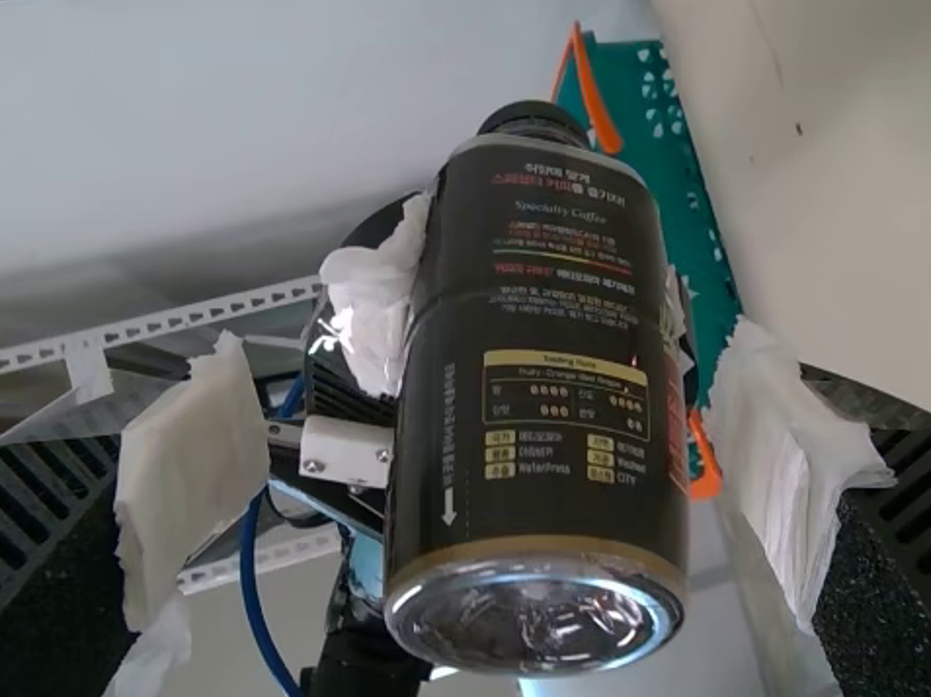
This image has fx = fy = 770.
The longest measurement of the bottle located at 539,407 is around 13.3 cm.
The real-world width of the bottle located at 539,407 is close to 6.3 cm.
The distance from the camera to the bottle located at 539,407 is 15.0 cm.
